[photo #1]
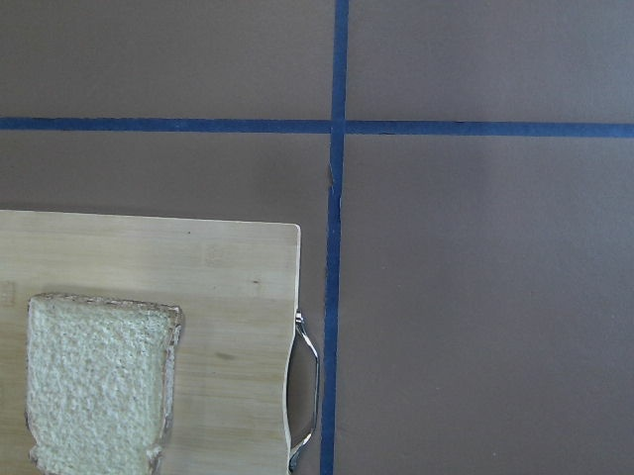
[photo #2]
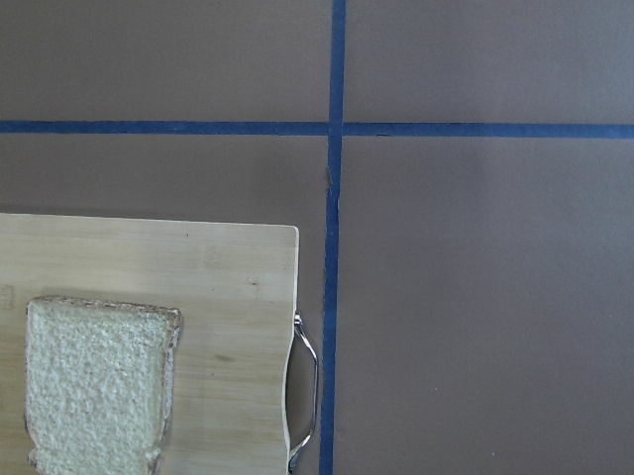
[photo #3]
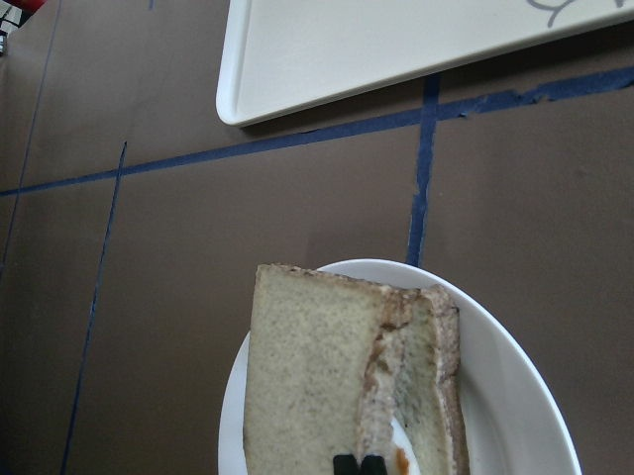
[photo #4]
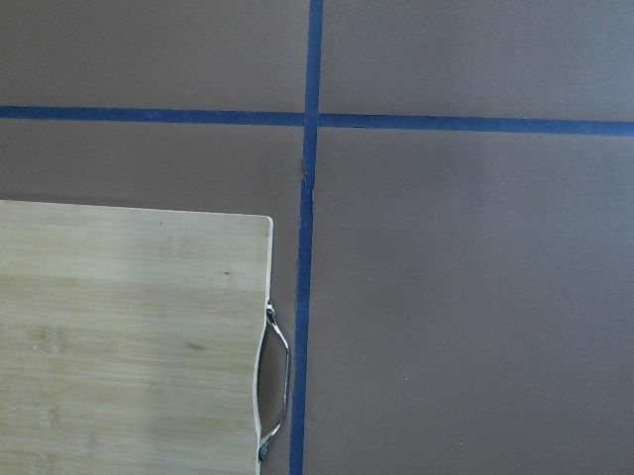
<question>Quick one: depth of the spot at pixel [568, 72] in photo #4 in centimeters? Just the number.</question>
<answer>34.0</answer>
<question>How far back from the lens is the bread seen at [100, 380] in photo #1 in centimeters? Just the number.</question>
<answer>33.3</answer>
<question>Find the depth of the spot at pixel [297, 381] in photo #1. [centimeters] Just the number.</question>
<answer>34.4</answer>
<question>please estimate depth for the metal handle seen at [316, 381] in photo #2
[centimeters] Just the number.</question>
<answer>34.4</answer>
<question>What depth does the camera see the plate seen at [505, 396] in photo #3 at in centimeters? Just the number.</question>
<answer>18.2</answer>
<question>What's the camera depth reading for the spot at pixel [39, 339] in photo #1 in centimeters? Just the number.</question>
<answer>33.8</answer>
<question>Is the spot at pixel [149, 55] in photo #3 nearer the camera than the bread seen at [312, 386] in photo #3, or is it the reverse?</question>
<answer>bread seen at [312, 386] in photo #3</answer>
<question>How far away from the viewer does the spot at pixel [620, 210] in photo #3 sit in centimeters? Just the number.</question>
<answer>19.1</answer>
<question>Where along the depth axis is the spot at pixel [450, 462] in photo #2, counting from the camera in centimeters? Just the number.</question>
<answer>33.8</answer>
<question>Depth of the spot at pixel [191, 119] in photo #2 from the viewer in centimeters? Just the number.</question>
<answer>35.7</answer>
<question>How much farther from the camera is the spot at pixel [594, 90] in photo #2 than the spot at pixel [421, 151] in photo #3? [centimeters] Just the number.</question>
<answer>7.6</answer>
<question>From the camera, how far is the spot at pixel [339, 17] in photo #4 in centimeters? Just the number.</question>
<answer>34.9</answer>
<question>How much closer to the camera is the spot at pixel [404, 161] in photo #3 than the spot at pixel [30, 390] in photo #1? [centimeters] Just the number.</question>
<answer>6.7</answer>
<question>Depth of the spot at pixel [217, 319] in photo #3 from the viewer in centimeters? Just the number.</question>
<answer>35.7</answer>
